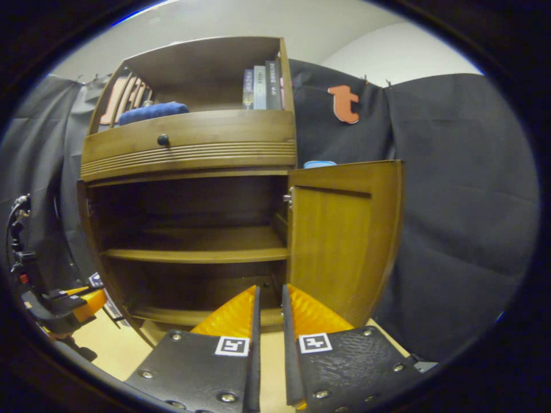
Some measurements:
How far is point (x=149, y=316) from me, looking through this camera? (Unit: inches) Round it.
14 in
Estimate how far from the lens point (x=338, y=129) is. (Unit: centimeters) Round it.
80 cm
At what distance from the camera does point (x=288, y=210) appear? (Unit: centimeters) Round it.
38 cm
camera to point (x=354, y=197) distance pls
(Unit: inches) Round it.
7 in
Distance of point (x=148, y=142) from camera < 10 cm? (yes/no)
no
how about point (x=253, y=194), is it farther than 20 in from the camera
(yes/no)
yes
